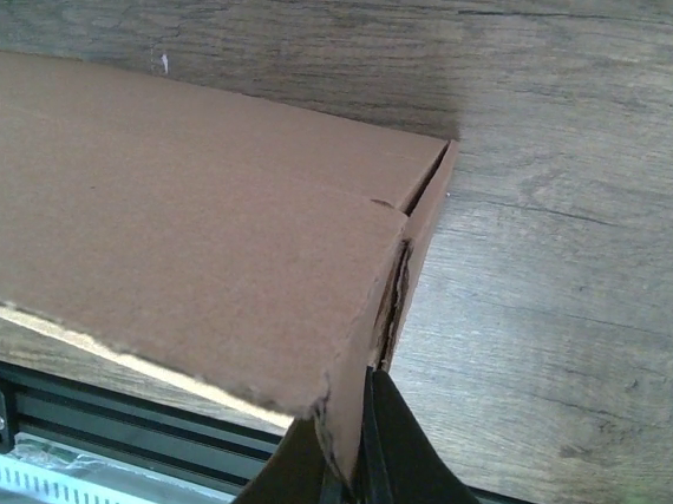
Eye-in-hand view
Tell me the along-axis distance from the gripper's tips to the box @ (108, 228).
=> Estimated 2.5 cm.
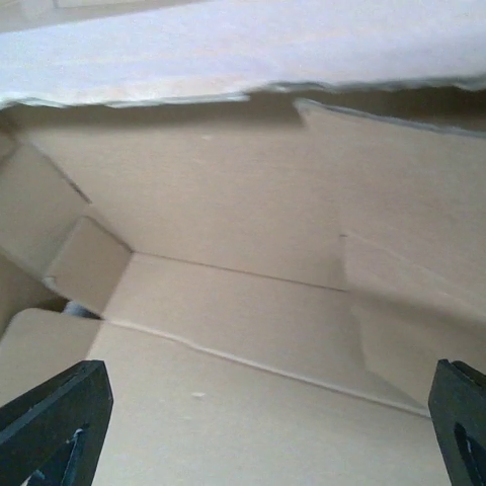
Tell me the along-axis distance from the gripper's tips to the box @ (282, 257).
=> Estimated 14.7 cm.
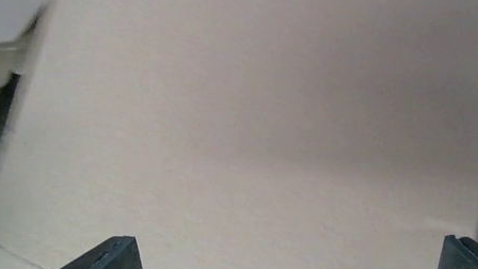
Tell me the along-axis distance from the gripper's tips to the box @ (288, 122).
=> Estimated 9.1 cm.
